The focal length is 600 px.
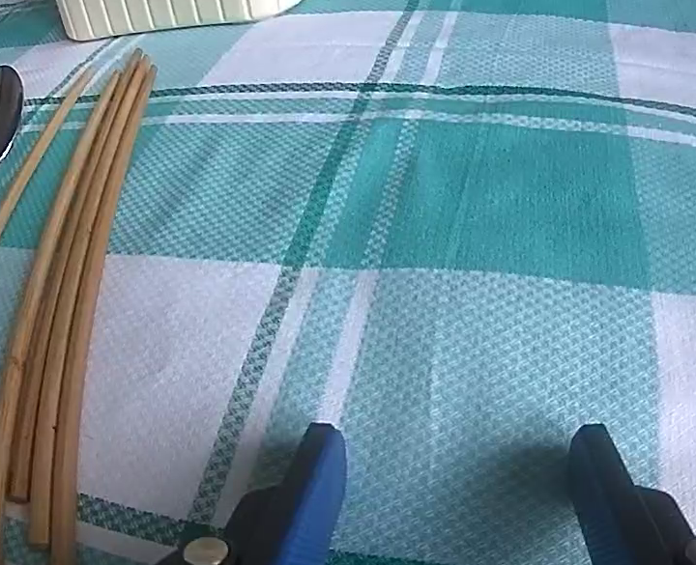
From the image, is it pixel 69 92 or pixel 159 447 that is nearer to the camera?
pixel 159 447

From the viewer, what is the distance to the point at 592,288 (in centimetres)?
14.5

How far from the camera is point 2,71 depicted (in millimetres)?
248

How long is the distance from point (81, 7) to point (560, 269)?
300 millimetres

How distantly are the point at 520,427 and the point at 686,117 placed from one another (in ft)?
0.47

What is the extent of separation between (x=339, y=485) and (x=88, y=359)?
84 mm

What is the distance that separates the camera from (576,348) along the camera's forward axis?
0.439 ft

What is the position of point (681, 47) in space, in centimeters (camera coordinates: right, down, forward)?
(14.8, -11.0, 22.6)

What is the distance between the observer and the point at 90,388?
0.15 metres

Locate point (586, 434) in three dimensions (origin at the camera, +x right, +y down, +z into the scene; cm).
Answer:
(4.5, 3.0, 10.6)

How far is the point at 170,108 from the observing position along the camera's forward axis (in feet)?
0.77

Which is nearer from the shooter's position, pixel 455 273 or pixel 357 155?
pixel 455 273

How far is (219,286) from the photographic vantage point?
165mm

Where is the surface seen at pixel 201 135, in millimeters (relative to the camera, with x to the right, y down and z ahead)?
(-57, -55, 218)

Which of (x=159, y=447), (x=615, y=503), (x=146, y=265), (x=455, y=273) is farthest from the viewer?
(x=146, y=265)

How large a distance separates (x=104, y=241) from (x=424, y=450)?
12.2 centimetres

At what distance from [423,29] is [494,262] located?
149 millimetres

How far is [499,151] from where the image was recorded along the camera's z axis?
0.19 meters

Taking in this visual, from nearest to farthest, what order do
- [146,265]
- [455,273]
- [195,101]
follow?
[455,273] → [146,265] → [195,101]

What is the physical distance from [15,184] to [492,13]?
22.8cm

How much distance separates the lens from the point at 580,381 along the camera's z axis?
0.13m

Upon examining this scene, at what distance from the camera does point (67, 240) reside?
0.18 m

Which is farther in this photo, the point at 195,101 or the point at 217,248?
the point at 195,101
